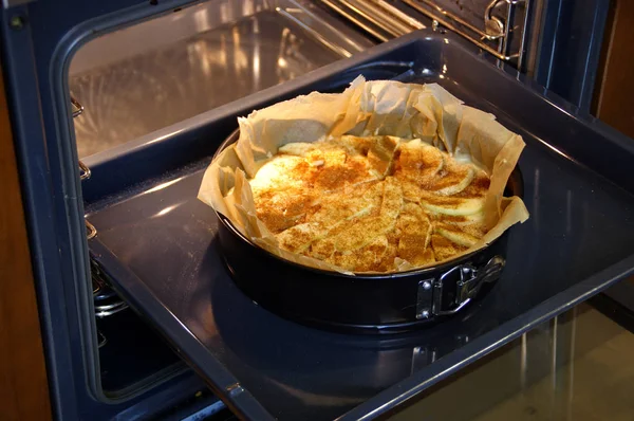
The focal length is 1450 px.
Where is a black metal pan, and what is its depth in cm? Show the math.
Pixel: (360, 289)
Edges: (234, 278), (489, 287)
Size in pixels = sqrt((489 - 234)^2 + (287 - 278)^2) = 255 px
Actual size: about 21.7 cm
Distance from the camera = focal length * actual size / size in pixels = 1450 * 21.7 / 255 = 123.4 cm
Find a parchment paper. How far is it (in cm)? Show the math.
Pixel: (366, 121)
Edges: (207, 168), (521, 140)
Size in pixels = sqrt((521 - 207)^2 + (168 - 140)^2) = 315 px
Actual size: about 30.1 cm
Distance from the camera = focal length * actual size / size in pixels = 1450 * 30.1 / 315 = 138.6 cm
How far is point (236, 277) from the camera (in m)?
1.285
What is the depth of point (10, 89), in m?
1.044
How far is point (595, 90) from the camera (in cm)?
153.0
